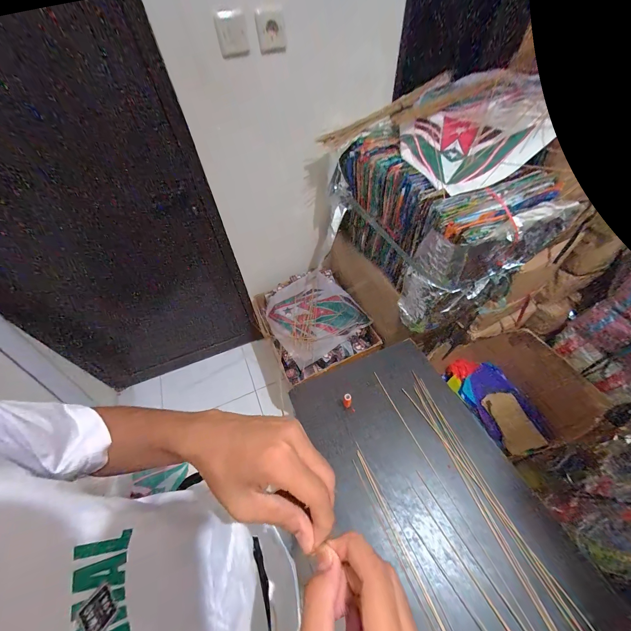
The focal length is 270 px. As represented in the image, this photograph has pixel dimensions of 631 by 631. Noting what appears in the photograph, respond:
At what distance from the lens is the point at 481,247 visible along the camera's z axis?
2.093 ft

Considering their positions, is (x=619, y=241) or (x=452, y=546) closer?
(x=452, y=546)

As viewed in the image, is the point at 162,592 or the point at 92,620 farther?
the point at 162,592

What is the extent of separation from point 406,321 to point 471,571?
63.7 cm

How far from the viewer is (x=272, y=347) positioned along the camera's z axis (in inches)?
44.72

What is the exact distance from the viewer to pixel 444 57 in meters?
0.965

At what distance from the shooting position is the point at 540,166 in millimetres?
701

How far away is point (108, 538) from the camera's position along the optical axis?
18.5cm

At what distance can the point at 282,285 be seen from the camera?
1.347 m

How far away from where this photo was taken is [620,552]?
554 mm

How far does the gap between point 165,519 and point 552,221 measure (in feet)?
3.140

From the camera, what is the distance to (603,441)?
1.017 m

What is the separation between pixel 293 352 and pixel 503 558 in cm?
82.5

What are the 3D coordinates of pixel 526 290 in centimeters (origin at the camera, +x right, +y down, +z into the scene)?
(84.5, -9.9, 106.3)

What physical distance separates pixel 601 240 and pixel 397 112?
914 mm

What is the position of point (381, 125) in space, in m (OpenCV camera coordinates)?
(0.233, -0.672, 0.941)

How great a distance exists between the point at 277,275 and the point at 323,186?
1.497 ft

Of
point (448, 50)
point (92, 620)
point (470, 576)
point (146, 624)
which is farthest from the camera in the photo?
point (448, 50)

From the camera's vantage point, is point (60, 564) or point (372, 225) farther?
point (372, 225)

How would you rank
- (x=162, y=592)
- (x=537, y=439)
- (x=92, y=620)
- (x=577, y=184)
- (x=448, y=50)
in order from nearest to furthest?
(x=92, y=620) < (x=162, y=592) < (x=577, y=184) < (x=448, y=50) < (x=537, y=439)

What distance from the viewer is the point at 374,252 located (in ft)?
3.364

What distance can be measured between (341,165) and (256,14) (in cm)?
42.5

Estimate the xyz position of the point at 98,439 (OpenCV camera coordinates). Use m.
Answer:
(-0.237, 0.136, 0.291)
